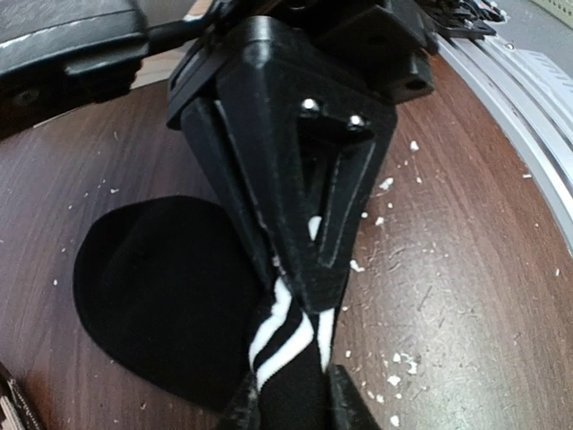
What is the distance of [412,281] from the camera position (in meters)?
0.112

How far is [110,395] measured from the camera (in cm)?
9.8

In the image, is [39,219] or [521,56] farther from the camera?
[521,56]

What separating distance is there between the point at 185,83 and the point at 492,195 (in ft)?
0.481

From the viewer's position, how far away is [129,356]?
103 millimetres

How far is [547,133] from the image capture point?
0.147 m

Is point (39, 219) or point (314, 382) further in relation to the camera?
point (39, 219)

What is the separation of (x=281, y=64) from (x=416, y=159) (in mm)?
105

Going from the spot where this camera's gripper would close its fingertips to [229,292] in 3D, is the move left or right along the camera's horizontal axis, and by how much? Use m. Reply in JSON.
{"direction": "left", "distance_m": 0.026}

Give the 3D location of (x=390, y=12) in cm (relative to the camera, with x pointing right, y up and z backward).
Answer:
(2.5, 5.6, -6.4)

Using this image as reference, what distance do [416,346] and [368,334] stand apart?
1.9 centimetres

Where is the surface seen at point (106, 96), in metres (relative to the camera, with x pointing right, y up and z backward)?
(-0.053, 0.035, -0.068)

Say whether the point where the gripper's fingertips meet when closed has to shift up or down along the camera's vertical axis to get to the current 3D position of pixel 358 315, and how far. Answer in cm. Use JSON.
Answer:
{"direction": "up", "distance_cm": 1.8}

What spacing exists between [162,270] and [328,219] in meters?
0.077

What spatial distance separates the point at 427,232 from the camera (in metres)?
0.123

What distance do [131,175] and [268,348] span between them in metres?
0.144

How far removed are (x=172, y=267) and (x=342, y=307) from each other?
0.074 m

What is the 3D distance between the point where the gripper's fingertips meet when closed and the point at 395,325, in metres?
0.040

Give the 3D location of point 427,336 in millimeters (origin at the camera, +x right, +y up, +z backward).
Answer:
(49, -42, -99)

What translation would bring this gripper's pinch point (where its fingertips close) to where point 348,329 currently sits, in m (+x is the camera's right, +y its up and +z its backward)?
(0.019, 0.013, -0.012)

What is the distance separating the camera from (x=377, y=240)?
0.124 metres

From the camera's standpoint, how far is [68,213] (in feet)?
0.527

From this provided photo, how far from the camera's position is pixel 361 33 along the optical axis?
0.231ft

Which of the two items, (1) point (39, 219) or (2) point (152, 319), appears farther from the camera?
(1) point (39, 219)

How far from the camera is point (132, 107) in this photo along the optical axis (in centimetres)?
22.0

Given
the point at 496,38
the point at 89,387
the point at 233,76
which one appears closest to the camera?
the point at 233,76

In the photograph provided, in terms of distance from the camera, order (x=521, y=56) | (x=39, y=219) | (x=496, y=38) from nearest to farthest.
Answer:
(x=39, y=219), (x=521, y=56), (x=496, y=38)
